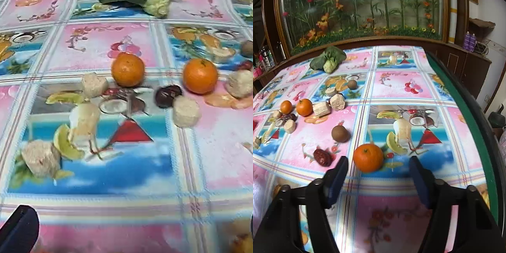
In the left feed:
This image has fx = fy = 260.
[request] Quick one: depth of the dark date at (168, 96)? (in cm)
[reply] Somewhere near 22.1 centimeters.
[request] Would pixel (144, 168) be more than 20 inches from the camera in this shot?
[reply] no
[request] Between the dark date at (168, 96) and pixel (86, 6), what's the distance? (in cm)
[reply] 29.4 centimeters or so.
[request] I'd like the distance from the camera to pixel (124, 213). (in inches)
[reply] About 6.4 inches from the camera.
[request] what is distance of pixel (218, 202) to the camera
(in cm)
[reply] About 16.4 centimeters.
